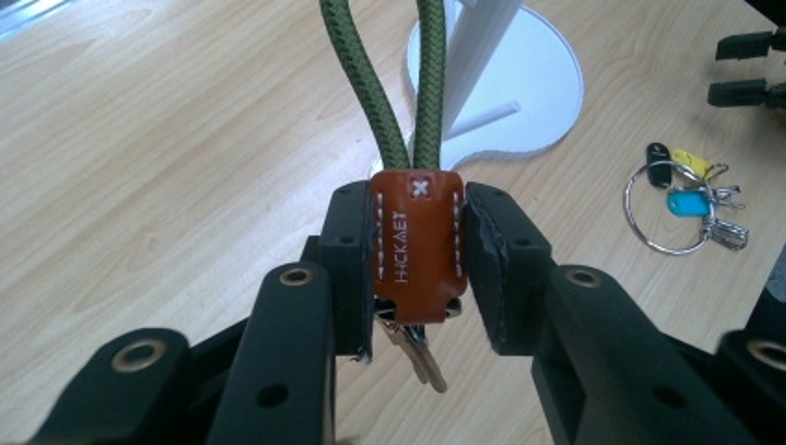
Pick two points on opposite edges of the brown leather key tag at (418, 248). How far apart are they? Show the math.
Actual size: about 4.1 cm
Edge pixels: (415, 169), (421, 323)
Size in pixels = sqrt((421 - 415)^2 + (323 - 169)^2) = 154 px
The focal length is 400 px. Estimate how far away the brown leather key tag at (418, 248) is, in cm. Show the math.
Distance from the camera = focal length * actual size / size in pixels = 400 * 4.1 / 154 = 10.6 cm
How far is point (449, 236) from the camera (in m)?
0.107
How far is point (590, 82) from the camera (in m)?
0.394
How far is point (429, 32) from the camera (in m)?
0.123
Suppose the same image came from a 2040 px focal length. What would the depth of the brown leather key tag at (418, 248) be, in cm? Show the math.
Distance from the camera = focal length * actual size / size in pixels = 2040 * 4.1 / 154 = 54.3 cm
